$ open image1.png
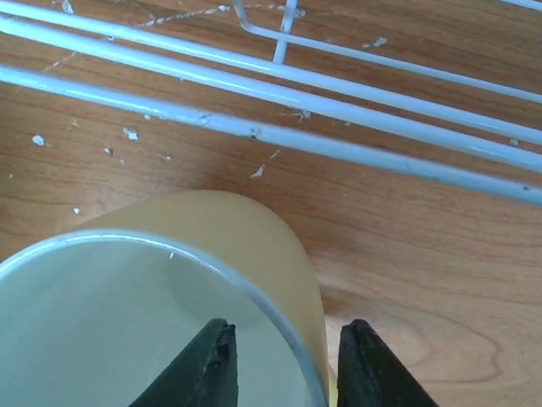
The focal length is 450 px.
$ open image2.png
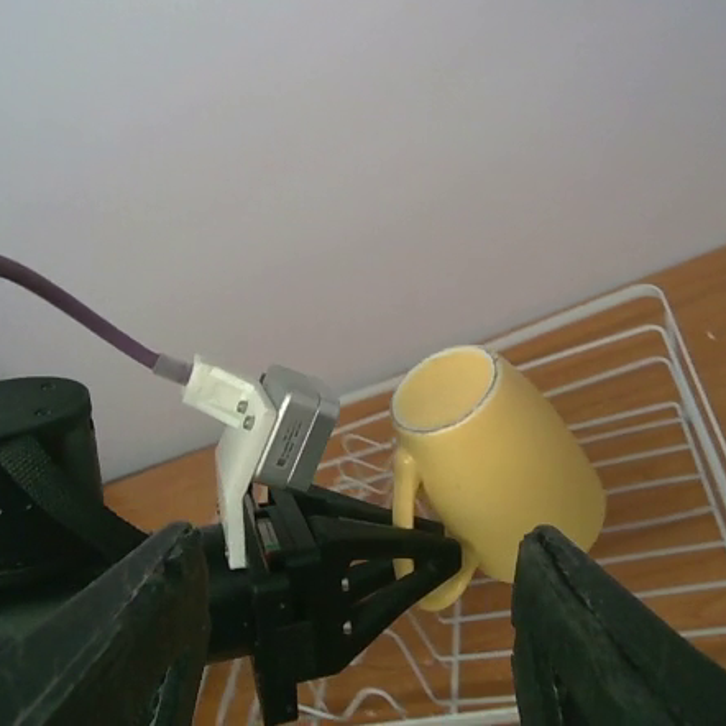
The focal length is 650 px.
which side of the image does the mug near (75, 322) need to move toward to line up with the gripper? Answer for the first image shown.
right

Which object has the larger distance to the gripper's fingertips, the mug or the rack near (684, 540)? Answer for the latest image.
the rack

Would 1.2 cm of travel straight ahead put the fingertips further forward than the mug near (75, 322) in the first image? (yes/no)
no

